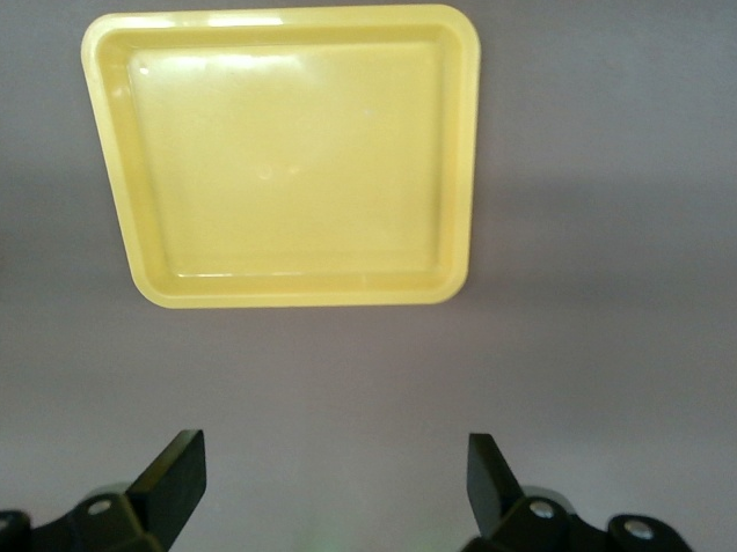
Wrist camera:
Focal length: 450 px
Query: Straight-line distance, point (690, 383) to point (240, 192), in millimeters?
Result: 546 millimeters.
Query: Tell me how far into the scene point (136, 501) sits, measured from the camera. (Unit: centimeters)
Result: 11 centimeters.
